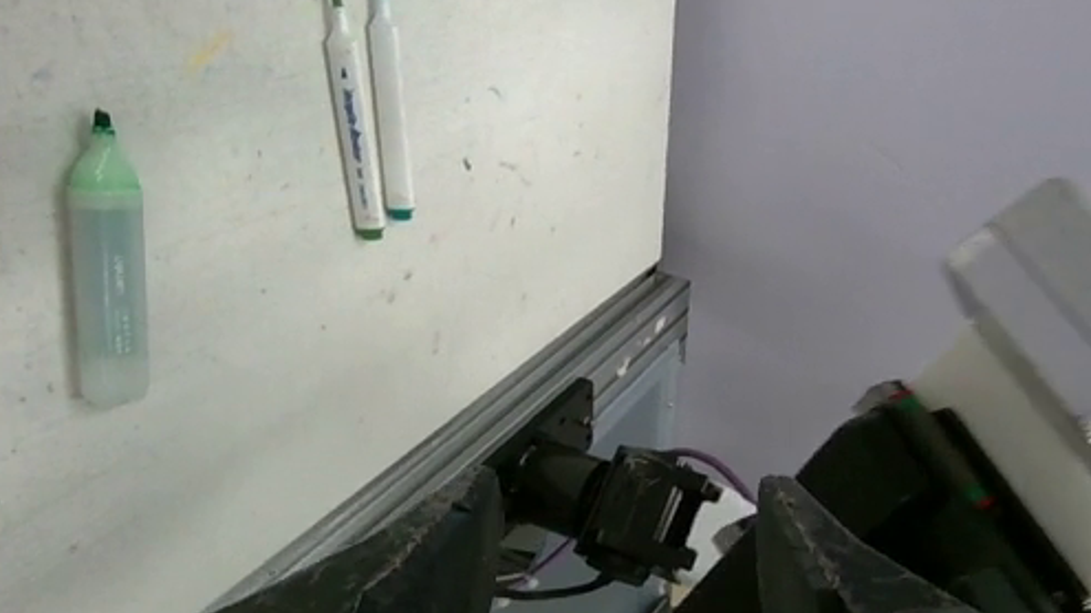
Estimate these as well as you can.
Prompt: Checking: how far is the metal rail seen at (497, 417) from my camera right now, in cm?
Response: about 59.3 centimeters

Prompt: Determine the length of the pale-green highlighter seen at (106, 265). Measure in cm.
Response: about 10.3 centimeters

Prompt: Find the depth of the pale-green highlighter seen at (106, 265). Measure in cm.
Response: about 29.4 centimeters

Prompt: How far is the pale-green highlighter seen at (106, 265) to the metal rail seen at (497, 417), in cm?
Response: about 31.5 centimeters

